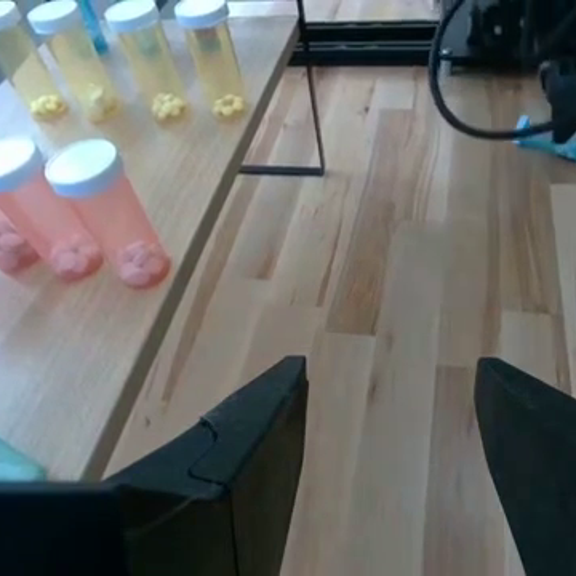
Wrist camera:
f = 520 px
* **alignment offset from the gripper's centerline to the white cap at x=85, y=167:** Left by 11 centimeters; up by 3 centimeters.
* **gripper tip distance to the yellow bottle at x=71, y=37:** 29 centimeters.
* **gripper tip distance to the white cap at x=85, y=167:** 15 centimeters.
